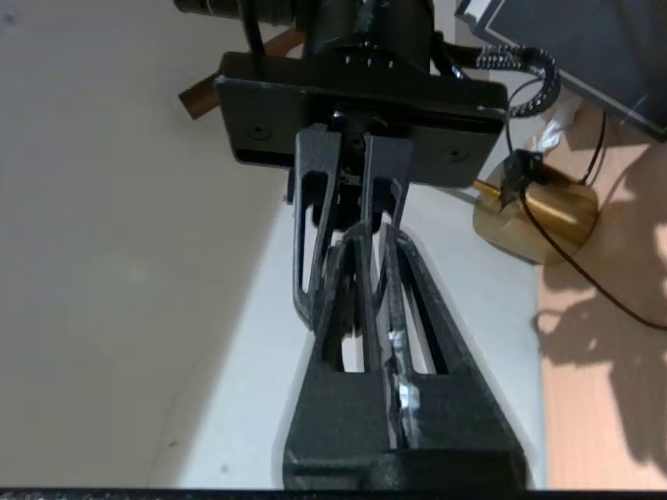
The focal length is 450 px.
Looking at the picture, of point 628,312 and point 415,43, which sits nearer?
point 415,43

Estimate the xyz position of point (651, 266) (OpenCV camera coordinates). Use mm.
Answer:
(318, 16, 440)

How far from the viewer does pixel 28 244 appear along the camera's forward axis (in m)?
0.388

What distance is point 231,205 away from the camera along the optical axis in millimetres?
484

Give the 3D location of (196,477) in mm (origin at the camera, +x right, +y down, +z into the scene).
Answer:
(-110, 183, 353)

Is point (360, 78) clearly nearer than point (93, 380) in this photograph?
Yes

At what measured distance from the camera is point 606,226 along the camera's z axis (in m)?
0.510

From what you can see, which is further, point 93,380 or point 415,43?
point 93,380

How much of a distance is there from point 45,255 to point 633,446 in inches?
21.50

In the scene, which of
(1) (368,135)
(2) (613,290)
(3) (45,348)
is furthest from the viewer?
(2) (613,290)

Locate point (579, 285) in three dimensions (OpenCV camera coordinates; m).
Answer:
(0.287, 0.041, 0.518)

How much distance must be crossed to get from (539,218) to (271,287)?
31.8 cm

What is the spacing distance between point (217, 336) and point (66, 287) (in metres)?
0.136

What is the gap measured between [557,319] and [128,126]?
0.538 meters

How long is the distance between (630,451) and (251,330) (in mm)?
359

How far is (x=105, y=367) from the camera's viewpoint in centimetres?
36.7

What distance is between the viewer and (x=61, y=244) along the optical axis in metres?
0.399

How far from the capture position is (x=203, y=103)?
1.622 feet

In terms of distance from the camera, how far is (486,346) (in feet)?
1.690

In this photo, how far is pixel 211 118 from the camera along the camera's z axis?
530 millimetres

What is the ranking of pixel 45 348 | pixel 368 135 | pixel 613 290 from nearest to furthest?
1. pixel 368 135
2. pixel 45 348
3. pixel 613 290

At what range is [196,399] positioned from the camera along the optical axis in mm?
380

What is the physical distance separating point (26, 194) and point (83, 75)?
161 mm
